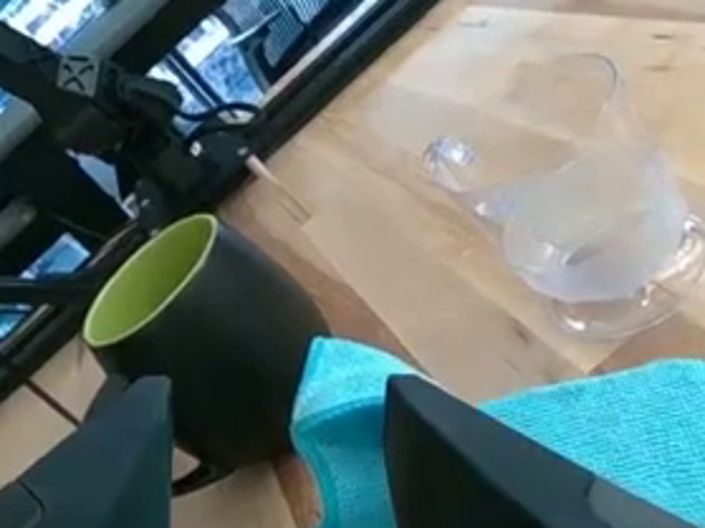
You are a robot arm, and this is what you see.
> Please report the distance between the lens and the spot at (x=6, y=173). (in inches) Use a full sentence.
Looking through the camera, the spot at (x=6, y=173) is about 42.3 in away.
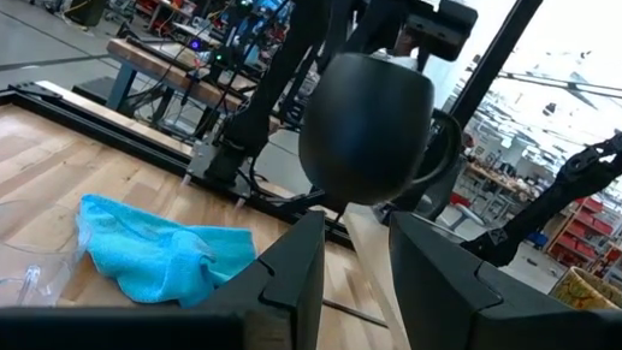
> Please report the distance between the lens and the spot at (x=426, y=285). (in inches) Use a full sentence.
Looking through the camera, the spot at (x=426, y=285) is about 2.9 in away.
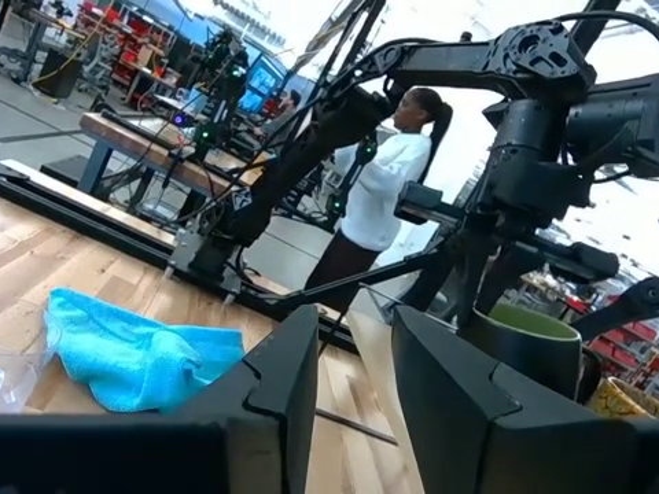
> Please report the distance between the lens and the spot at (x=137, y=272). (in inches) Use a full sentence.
Looking through the camera, the spot at (x=137, y=272) is about 26.9 in away.
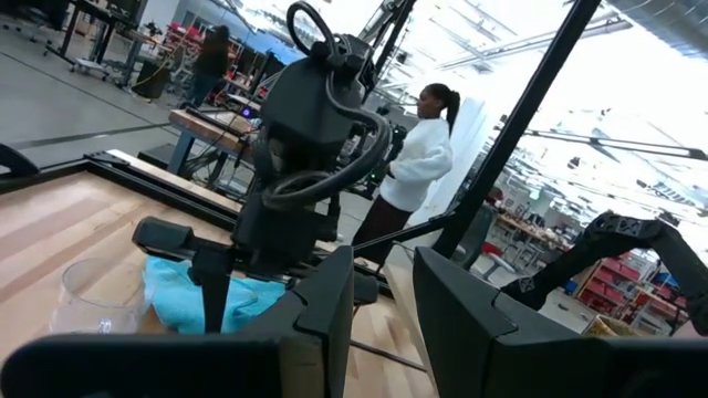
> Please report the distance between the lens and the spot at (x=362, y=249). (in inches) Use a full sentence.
Looking through the camera, the spot at (x=362, y=249) is about 31.6 in away.
